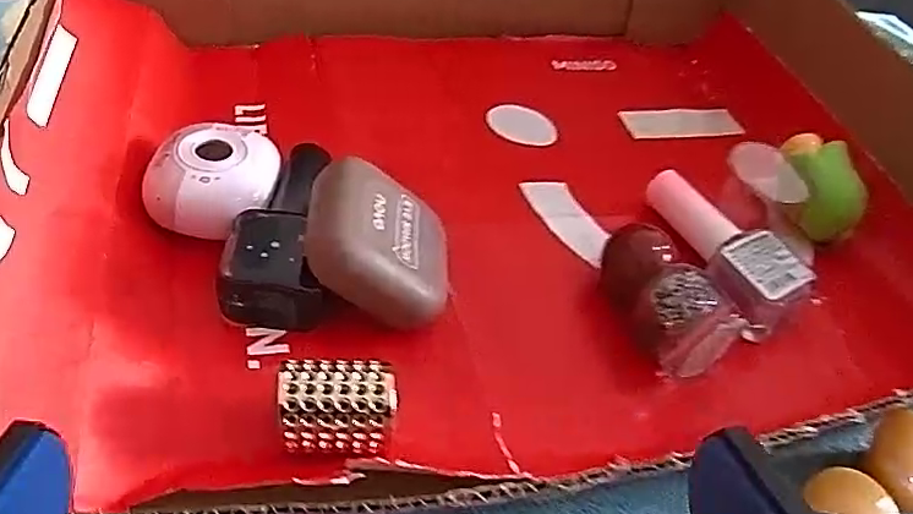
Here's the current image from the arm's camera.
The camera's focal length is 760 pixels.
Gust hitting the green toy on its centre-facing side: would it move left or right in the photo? right
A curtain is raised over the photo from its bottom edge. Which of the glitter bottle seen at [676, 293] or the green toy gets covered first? the glitter bottle
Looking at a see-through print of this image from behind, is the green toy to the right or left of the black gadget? left
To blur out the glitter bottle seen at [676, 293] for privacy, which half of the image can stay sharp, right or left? left
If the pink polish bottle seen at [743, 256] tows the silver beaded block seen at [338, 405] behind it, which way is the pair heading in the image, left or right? right
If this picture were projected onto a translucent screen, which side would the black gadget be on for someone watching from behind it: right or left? right
